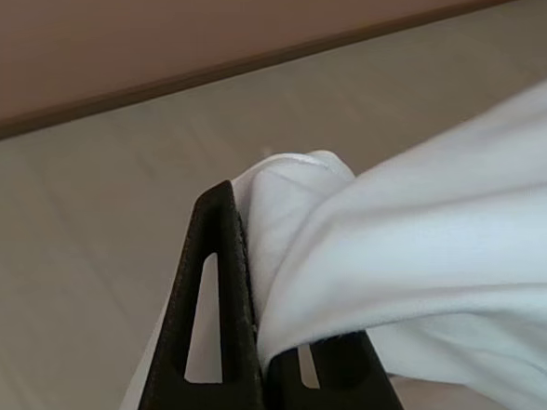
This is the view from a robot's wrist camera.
From the lens, the spot at <31, 347> is about 815 mm away.
The estimated depth of the spot at <130, 94> from the camera is 1116 mm.
The spot at <12, 9> has a depth from the camera of 792 mm.
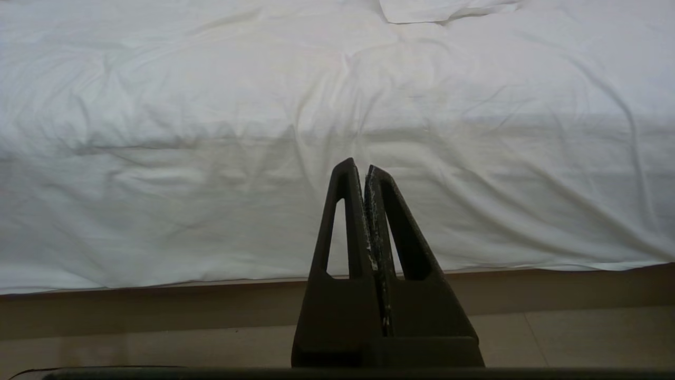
From the lens, the floor @ <157, 348> is about 728 mm away.
The estimated depth of the spot at <219, 187> from the camera is 395 mm.
The spot at <263, 290> has a depth from the camera of 798 mm.
